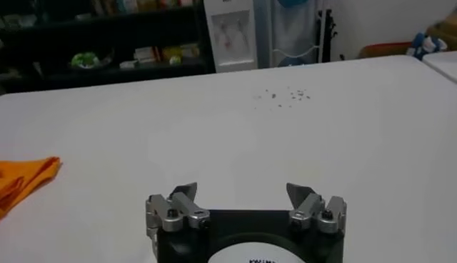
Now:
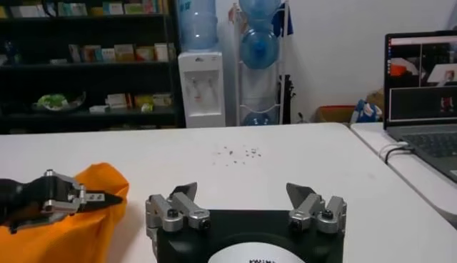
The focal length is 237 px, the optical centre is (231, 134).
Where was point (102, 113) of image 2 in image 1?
[132, 69]
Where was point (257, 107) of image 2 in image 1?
[292, 51]
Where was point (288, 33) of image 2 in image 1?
out of view
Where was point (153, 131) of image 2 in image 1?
[184, 78]
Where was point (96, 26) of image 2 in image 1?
out of view
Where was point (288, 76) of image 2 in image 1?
[329, 11]
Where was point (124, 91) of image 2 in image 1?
[151, 44]
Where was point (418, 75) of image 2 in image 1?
out of view
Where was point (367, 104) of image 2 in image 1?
[428, 38]
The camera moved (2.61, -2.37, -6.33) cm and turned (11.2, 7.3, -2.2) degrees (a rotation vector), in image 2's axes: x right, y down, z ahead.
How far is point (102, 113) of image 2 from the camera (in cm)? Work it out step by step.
Same point in image 1: (132, 69)
Lens distortion: small
Without the rotation = (132, 69) rotated by (-11.2, -7.3, 2.2) degrees = (101, 110)
Disparity in y = 110 − 113 = -3 px, too small to triangulate
Depth ≈ 180.2 cm
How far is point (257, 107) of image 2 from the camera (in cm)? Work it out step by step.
Same point in image 1: (292, 51)
Lens distortion: small
Without the rotation = (292, 51) rotated by (-11.2, -7.3, 2.2) degrees = (261, 103)
Disparity in x = 261 − 257 = 4 px, too small to triangulate
Depth ≈ 204.9 cm
